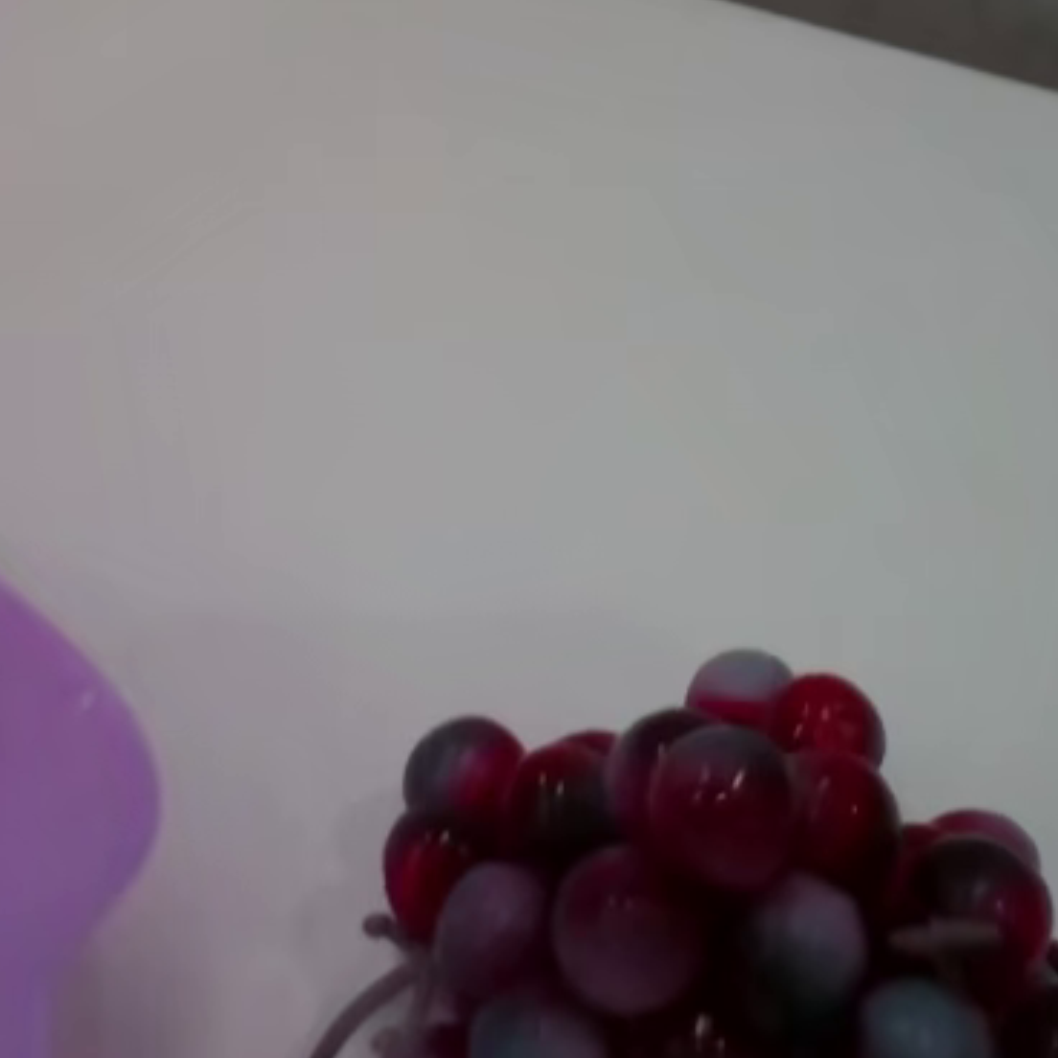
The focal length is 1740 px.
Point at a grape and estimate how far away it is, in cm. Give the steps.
Location: (628, 932)
Endpoints: (564, 879), (680, 994)
Size in the image = sqrt((680 - 564)^2 + (994 - 879)^2) = 163 px
Actual size: about 2.0 cm
Distance = focal length * actual size / size in the image = 1740 * 2.0 / 163 = 21.3 cm
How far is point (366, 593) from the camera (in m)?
0.331
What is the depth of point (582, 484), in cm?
36.0
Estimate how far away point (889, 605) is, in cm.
34.0
